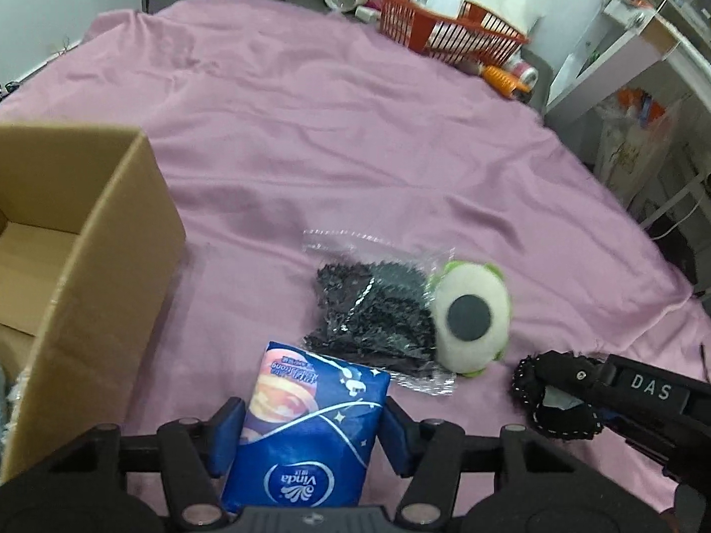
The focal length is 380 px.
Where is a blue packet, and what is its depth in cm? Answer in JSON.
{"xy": [311, 421], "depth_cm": 12.2}
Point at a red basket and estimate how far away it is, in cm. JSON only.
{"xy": [479, 33], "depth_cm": 32.8}
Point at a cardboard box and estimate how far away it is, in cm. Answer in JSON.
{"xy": [48, 235], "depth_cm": 19.2}
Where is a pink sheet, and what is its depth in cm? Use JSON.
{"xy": [283, 119], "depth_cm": 25.5}
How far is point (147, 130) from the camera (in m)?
0.23
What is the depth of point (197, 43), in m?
0.27
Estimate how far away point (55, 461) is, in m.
0.07
